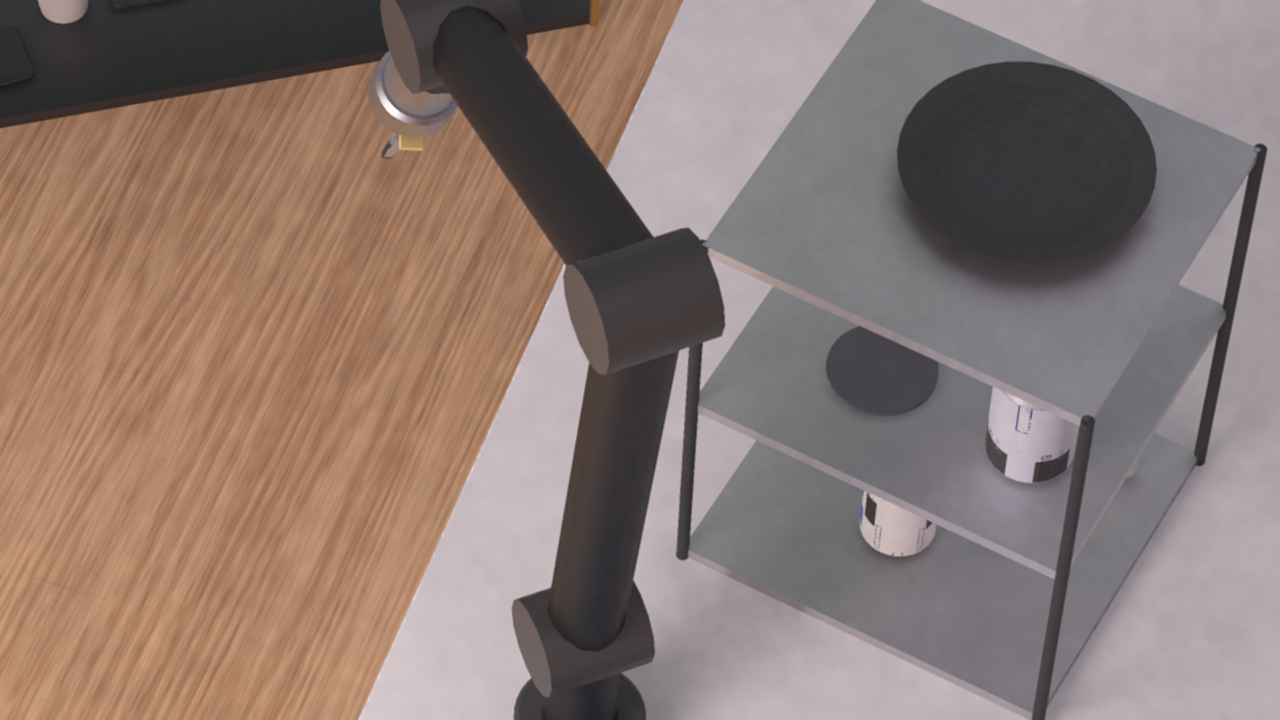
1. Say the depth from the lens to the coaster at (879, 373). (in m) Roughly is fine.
4.4
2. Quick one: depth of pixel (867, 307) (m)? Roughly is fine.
4.1
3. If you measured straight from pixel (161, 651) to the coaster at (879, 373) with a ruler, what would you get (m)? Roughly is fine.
1.2
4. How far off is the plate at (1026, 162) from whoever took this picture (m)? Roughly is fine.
4.2
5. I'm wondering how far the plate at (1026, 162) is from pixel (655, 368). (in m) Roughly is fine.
0.5
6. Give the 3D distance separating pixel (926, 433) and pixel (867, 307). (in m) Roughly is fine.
0.2
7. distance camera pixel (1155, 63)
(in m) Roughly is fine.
4.9
